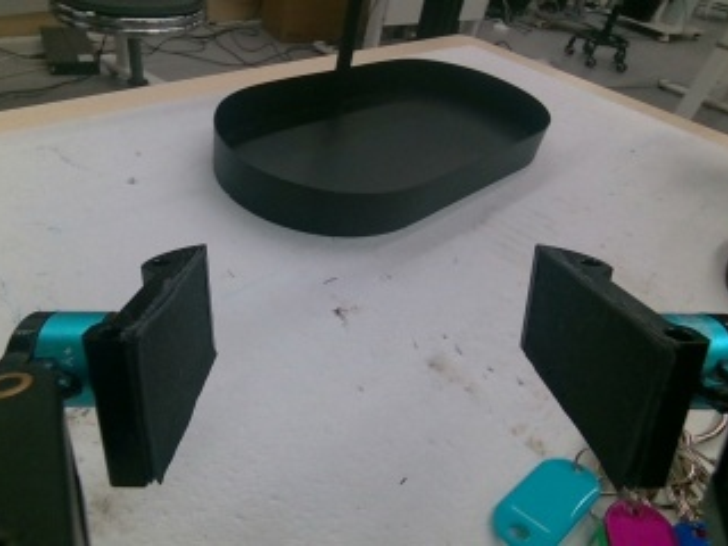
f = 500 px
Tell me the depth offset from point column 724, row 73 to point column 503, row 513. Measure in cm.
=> -214.6 cm
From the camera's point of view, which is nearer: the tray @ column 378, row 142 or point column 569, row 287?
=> point column 569, row 287
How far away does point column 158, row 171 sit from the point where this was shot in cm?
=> 30.1 cm
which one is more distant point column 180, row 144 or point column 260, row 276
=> point column 180, row 144
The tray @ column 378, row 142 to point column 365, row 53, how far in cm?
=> 24.6 cm
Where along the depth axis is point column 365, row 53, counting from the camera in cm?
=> 57.8 cm
